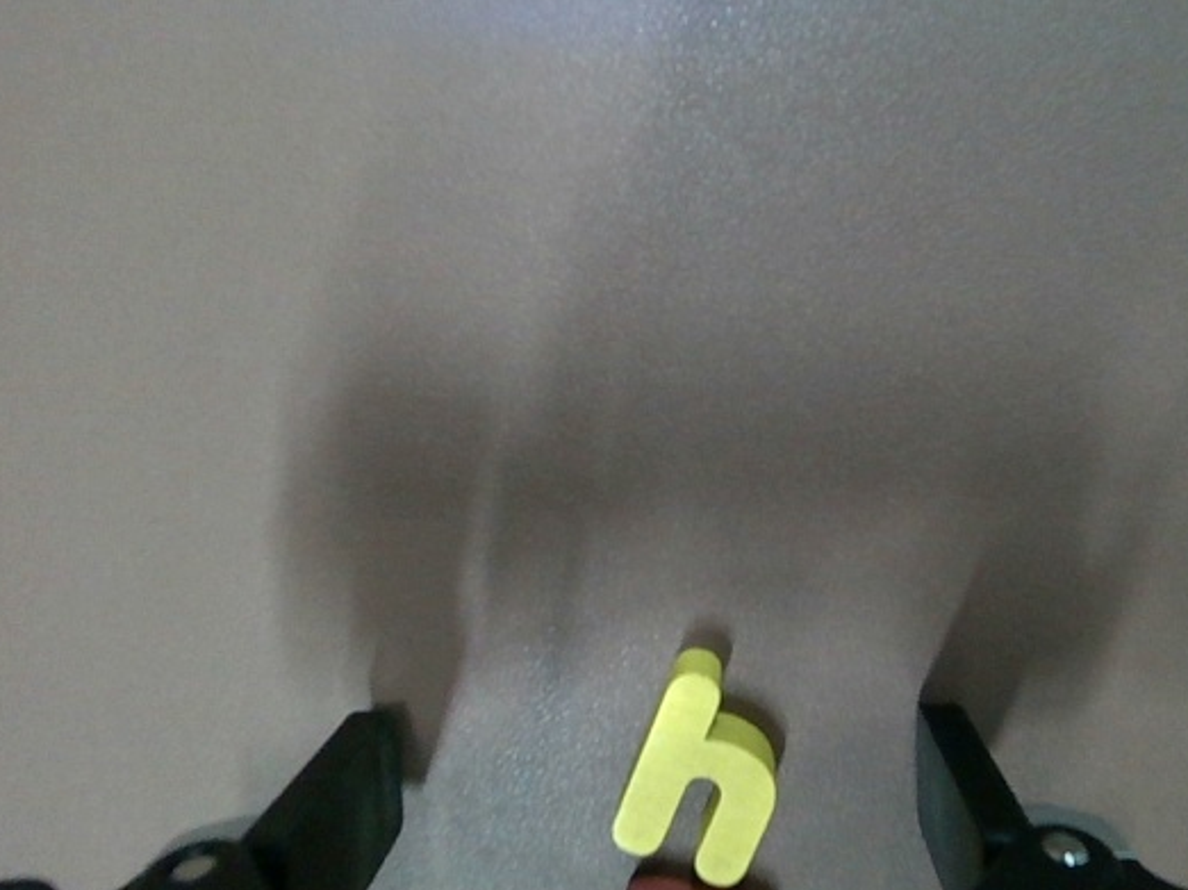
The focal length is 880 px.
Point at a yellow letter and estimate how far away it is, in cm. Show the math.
Pixel: (695, 743)
Edges: (646, 743), (775, 793)
Apparent size = sqrt((775 - 646)^2 + (793 - 743)^2) = 138 px
Real size: about 2.2 cm
Depth = focal length * real size / apparent size = 880 * 2.2 / 138 = 14.0 cm
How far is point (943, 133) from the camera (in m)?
0.128
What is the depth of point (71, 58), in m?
0.132
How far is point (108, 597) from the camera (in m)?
0.146
